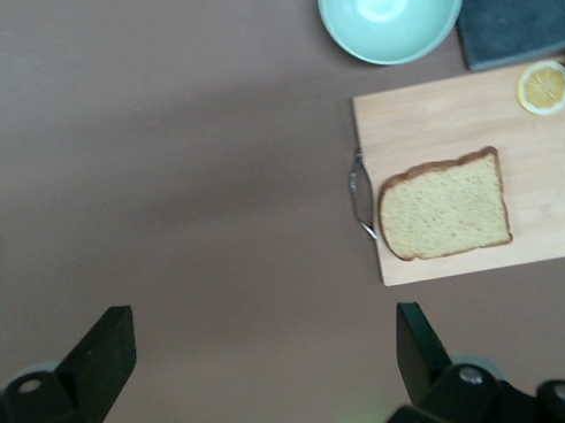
Question: If fog creeps into the image from the bottom edge, which of the lemon slice seen at (544,83) or the plain brown-crusted slice seen at (440,209) is swallowed first?
Answer: The plain brown-crusted slice

Question: Which way, left or right, should a helper shove the plain brown-crusted slice seen at (440,209), as seen by the camera, so the gap between it and the gripper grows?
Answer: Right

Question: If the plain brown-crusted slice seen at (440,209) tows the lemon slice seen at (544,83) behind it, which way is the pair heading in the image, left or right?
Answer: Left

Question: If x were measured rightward from the left edge, which of the lemon slice seen at (544,83) and the image centre would have the higher x, the object or the centre?
Answer: The object

